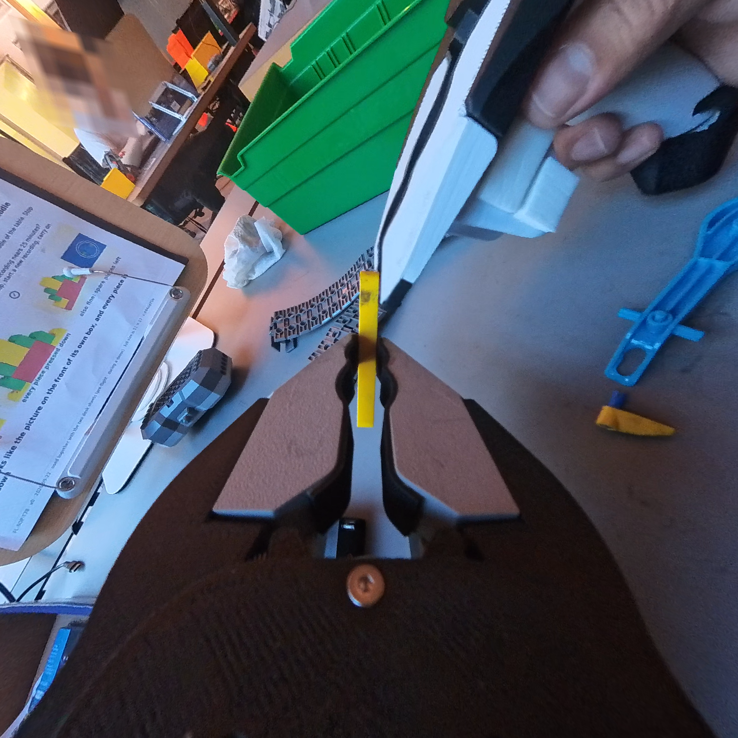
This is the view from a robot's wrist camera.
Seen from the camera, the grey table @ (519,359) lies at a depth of 0.166 m.
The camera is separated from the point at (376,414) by 0.204 m.
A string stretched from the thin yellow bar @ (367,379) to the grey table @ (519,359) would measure 0.086 m.
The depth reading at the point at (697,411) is 0.119 m.
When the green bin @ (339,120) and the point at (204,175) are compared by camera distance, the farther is the point at (204,175).
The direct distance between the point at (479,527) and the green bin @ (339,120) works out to 0.301 m.
